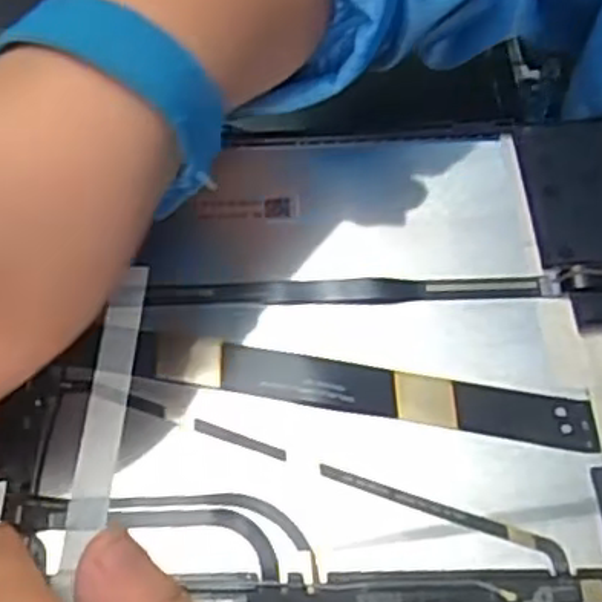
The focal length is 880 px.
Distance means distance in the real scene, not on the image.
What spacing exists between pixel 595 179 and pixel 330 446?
0.114 m

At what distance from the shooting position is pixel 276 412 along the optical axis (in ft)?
0.749

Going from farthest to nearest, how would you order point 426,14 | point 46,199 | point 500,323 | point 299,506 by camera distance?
point 426,14 → point 500,323 → point 299,506 → point 46,199

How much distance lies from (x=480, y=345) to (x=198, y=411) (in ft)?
0.250

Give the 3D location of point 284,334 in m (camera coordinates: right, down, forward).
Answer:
(-0.005, 0.009, 0.240)

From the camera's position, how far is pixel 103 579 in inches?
7.32

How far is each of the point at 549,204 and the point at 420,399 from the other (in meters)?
0.073

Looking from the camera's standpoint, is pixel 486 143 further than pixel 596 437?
Yes

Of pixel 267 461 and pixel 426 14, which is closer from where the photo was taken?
pixel 267 461

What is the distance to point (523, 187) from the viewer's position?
0.858 ft

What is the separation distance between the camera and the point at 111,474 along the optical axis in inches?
8.70

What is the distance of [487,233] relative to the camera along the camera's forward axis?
0.256m

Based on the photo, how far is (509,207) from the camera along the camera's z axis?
0.259 meters

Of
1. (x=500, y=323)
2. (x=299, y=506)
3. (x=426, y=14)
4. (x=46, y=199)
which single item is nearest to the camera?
(x=46, y=199)

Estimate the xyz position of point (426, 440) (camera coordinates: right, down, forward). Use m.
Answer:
(0.031, 0.034, 0.224)

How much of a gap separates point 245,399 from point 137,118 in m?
0.080

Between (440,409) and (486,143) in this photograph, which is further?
(486,143)

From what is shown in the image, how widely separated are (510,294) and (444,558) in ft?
0.245

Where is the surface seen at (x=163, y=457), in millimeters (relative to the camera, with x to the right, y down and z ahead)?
(-35, 39, 223)

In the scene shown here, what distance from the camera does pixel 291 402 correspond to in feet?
0.753

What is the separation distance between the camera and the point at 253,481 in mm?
219

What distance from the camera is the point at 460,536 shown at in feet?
0.692

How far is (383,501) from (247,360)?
5.0 centimetres
